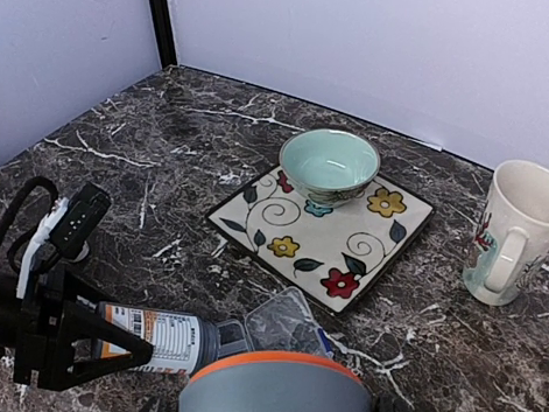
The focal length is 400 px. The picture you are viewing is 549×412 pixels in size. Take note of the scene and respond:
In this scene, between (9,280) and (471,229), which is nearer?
(9,280)

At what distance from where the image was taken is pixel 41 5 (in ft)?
1.987

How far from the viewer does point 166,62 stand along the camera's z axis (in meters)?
0.914

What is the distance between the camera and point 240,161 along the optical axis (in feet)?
1.932

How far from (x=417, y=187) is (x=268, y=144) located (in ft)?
0.775

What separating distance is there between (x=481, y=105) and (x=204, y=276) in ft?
1.529

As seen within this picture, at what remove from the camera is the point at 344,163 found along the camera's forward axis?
0.502m

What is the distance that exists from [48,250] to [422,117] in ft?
1.874

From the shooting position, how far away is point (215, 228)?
1.607 ft

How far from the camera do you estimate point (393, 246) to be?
43.6 cm

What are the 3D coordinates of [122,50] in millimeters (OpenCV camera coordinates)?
(-341, -351, 813)

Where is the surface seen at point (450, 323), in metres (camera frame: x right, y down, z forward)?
(0.184, 0.122, 0.377)

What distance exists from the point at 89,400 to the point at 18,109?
0.599 m

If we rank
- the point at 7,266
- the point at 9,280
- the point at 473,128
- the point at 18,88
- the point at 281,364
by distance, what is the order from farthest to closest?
1. the point at 18,88
2. the point at 473,128
3. the point at 7,266
4. the point at 9,280
5. the point at 281,364

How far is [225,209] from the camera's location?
0.491 meters

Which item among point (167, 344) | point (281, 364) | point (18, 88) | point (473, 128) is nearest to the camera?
point (281, 364)

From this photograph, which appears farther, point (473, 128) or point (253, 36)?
point (253, 36)

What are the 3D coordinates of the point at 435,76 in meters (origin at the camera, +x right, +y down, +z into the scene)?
(0.248, -0.200, 0.562)

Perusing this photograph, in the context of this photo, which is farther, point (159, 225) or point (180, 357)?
point (159, 225)

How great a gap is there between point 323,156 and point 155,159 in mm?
266

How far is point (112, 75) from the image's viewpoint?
0.817 meters

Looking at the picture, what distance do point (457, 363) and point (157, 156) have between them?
50.4cm

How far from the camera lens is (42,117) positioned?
713mm
